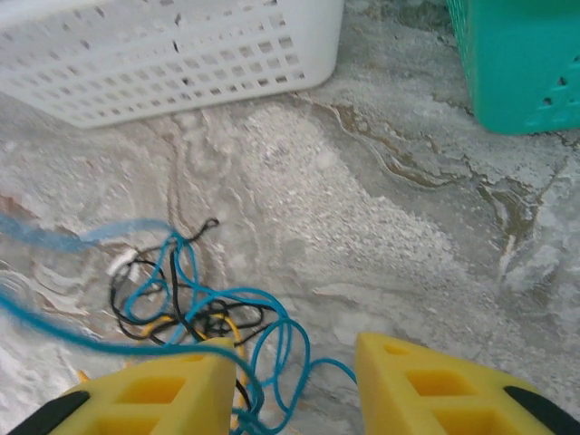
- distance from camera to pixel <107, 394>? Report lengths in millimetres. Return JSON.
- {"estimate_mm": 64}
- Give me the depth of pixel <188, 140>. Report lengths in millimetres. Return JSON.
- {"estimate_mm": 232}
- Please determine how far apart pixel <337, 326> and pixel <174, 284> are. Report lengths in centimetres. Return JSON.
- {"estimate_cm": 8.4}
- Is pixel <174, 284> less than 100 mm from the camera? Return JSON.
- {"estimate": false}
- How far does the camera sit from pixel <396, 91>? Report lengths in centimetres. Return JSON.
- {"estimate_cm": 20.6}
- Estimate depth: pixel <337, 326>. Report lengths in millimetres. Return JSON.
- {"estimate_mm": 154}
